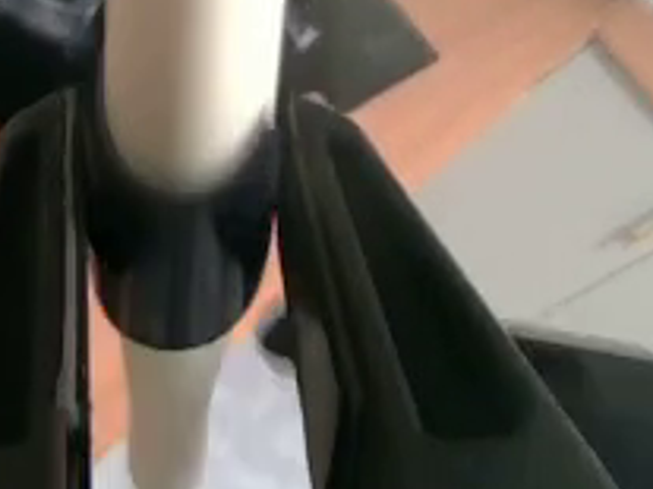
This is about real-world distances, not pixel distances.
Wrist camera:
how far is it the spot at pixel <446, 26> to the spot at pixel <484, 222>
around 2.5 feet
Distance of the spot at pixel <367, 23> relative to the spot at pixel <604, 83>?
around 2.7 feet
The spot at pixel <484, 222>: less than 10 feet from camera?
yes
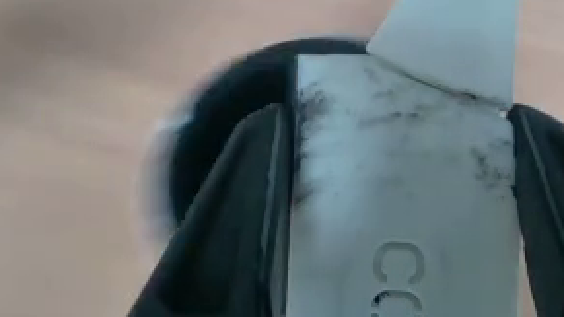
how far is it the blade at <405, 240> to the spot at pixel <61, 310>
around 1.3 feet
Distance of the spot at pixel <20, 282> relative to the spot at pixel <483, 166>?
around 1.5 feet
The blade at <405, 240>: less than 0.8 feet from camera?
yes
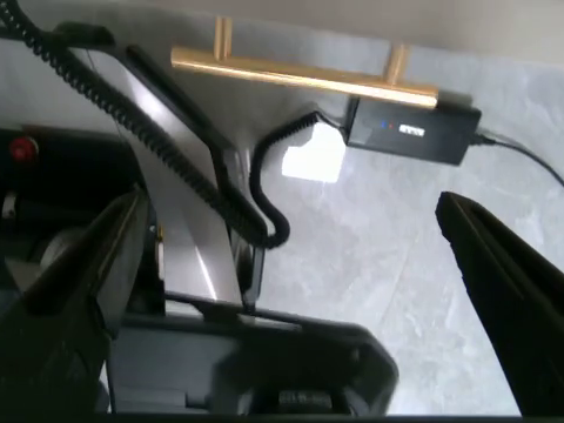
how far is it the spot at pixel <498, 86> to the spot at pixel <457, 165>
around 0.5 feet
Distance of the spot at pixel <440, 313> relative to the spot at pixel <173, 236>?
around 2.2 feet
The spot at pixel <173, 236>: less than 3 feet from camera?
yes
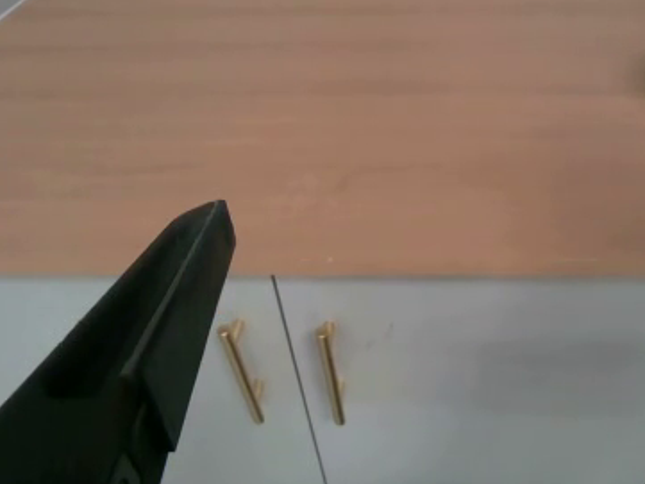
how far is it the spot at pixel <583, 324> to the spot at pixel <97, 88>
around 1.8 feet
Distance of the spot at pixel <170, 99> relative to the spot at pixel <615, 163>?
around 1.4 feet
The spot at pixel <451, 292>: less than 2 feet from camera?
yes
